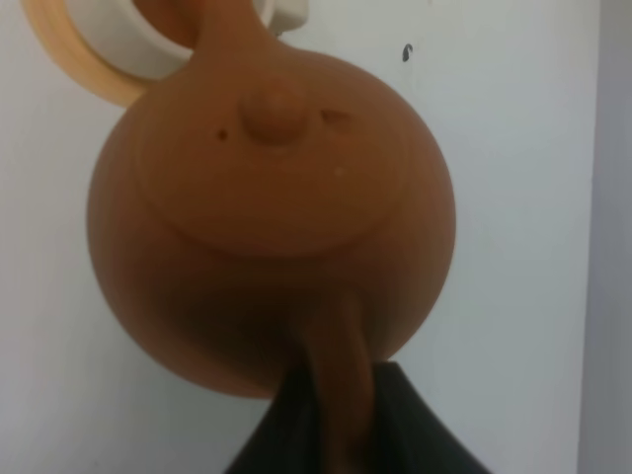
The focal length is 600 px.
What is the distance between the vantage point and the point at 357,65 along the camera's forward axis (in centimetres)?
26.8

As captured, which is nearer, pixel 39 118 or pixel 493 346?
pixel 39 118

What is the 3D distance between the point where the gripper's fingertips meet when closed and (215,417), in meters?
0.124

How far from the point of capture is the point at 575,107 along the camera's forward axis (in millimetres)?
400

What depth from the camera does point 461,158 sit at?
32.2 centimetres

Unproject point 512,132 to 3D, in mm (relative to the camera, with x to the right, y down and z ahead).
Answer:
(112, -61, 352)

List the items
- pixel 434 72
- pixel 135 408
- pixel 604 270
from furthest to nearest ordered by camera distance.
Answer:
pixel 604 270, pixel 434 72, pixel 135 408

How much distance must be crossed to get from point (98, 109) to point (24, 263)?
5.4 centimetres

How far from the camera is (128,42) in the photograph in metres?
0.168

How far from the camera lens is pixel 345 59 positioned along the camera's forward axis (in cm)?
26.4

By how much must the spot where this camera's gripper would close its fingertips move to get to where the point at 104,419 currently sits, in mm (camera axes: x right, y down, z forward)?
(-74, 30, 82)

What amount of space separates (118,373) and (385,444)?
13.7 cm

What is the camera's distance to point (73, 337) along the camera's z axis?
0.636ft

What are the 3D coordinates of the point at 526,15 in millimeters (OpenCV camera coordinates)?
(122, -131, 356)

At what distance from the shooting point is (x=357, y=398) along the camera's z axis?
100 millimetres

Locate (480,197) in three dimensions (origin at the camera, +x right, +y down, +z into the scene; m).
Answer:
(0.090, -0.023, 0.335)

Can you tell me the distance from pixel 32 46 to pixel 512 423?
0.326 meters

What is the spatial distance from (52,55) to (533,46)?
0.922 feet

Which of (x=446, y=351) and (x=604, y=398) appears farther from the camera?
(x=604, y=398)

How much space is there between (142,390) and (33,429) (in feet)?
0.118

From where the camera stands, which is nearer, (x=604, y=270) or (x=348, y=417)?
(x=348, y=417)

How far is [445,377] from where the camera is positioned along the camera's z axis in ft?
1.062

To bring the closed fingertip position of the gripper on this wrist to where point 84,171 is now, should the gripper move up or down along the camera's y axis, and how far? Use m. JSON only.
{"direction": "up", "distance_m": 0.051}

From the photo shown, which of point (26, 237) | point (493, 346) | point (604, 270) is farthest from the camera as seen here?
point (604, 270)

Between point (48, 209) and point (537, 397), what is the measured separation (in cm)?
32.2

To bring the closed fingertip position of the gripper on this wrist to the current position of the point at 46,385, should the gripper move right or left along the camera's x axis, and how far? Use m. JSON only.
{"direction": "left", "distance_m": 0.087}

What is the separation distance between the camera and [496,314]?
352 millimetres
